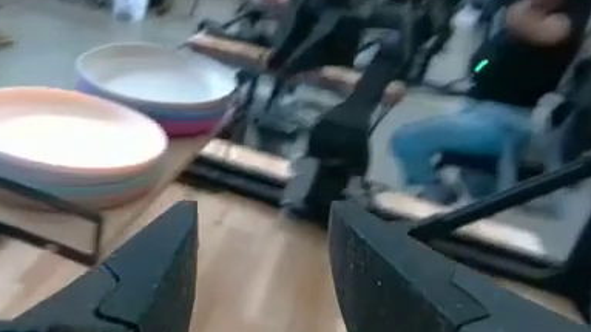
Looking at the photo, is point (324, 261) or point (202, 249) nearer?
point (202, 249)

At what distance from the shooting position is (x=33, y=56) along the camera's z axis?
357.9 centimetres

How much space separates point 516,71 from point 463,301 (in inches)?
86.44

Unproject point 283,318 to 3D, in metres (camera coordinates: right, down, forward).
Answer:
(-0.016, 0.170, 0.572)

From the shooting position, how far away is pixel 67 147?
443mm

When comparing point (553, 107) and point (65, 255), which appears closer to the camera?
point (65, 255)

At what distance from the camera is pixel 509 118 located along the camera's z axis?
2205 millimetres

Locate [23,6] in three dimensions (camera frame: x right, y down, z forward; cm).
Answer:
(-273.2, -160.2, 463.3)

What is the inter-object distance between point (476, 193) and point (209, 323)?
2047 mm

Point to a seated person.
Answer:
(516, 56)

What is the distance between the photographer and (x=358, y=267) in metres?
0.091

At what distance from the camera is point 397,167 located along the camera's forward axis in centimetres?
257.3

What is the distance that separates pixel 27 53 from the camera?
3.612m

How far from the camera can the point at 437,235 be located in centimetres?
78.1

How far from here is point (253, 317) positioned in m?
0.561

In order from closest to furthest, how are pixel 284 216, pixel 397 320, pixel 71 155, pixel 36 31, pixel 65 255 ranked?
pixel 397 320
pixel 65 255
pixel 71 155
pixel 284 216
pixel 36 31

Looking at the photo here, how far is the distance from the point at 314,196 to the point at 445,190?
182.6 centimetres

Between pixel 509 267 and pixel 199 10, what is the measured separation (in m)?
4.339
